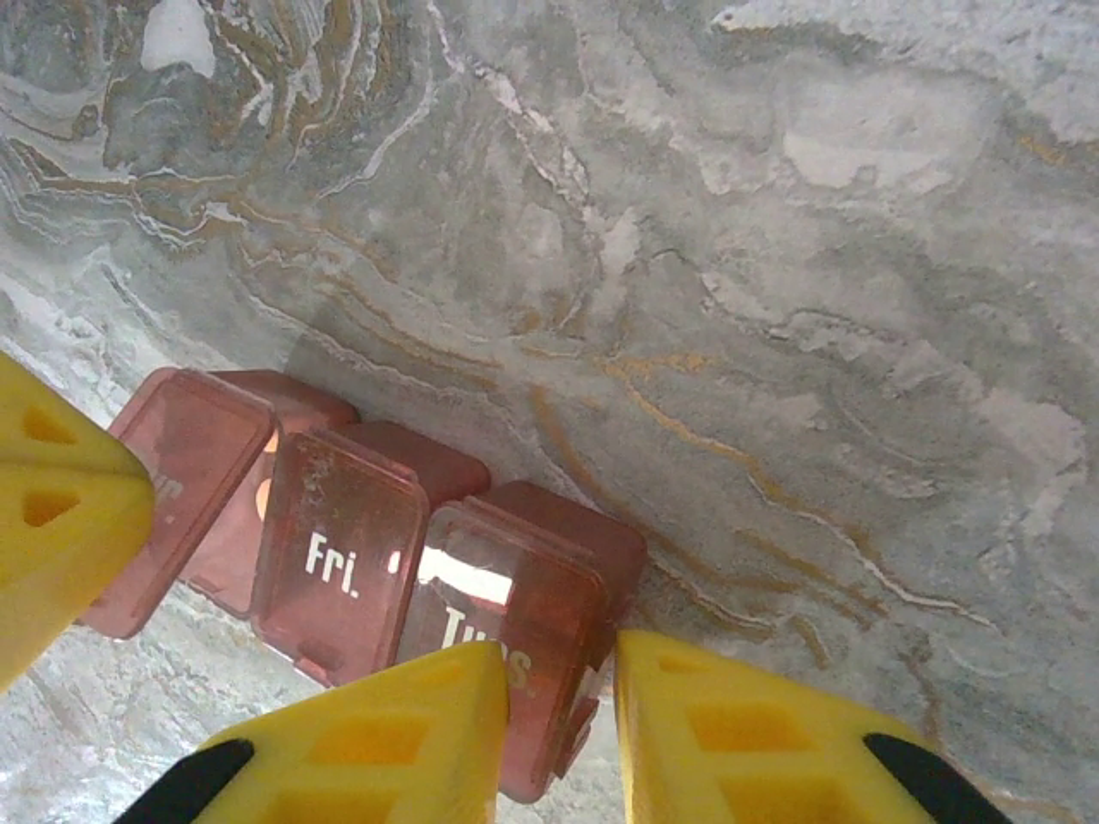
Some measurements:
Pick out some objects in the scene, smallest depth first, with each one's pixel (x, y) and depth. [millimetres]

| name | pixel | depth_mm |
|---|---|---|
| red plastic pill box | [533, 570] | 90 |
| red plastic pill box | [352, 507] | 101 |
| red plastic pill box | [208, 442] | 108 |

